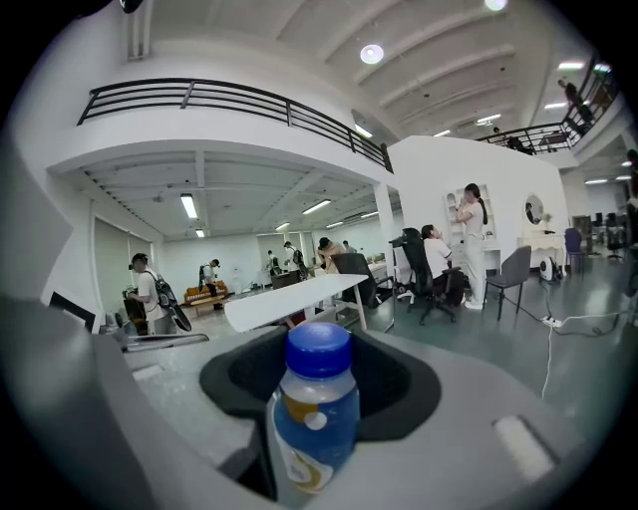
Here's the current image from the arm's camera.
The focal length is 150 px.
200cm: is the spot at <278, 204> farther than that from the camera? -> yes
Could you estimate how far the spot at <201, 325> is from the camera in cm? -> 300
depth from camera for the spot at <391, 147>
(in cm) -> 369
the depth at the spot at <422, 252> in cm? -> 147
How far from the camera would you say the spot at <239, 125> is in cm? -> 133
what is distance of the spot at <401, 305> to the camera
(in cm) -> 219
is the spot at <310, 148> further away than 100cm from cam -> yes
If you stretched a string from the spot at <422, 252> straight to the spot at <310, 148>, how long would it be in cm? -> 206
